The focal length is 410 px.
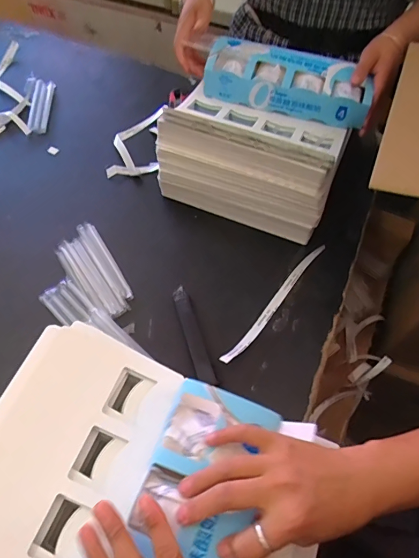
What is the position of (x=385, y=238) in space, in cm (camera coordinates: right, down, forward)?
(32.5, -7.5, 75.7)

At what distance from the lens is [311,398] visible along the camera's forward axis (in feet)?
1.785

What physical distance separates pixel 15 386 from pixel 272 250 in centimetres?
42.5

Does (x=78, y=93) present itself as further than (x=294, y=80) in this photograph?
Yes

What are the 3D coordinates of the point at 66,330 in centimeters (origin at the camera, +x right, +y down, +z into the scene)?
(-15.3, 5.5, 43.9)

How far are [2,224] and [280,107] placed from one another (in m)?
0.492

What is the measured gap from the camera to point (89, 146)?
2.500ft

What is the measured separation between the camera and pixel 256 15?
765mm

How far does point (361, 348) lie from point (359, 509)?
0.439 metres

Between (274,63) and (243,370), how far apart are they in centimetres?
48.4

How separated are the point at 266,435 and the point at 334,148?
478 millimetres

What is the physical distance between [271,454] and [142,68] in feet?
2.717

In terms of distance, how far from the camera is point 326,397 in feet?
2.175

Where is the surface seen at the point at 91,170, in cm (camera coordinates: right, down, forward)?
(-21.0, -19.3, 73.0)

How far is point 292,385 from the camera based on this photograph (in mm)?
554

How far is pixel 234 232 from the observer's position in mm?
684

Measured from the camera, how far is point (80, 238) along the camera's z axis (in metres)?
0.644

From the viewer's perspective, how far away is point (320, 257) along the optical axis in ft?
2.092

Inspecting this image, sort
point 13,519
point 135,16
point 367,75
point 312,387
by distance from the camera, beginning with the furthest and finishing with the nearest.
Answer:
point 135,16
point 367,75
point 312,387
point 13,519

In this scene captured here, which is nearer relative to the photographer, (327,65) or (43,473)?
(43,473)

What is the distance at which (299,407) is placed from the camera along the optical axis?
0.539 metres

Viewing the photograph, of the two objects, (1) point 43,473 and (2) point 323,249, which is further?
(2) point 323,249

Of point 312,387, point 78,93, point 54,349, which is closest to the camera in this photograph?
point 54,349
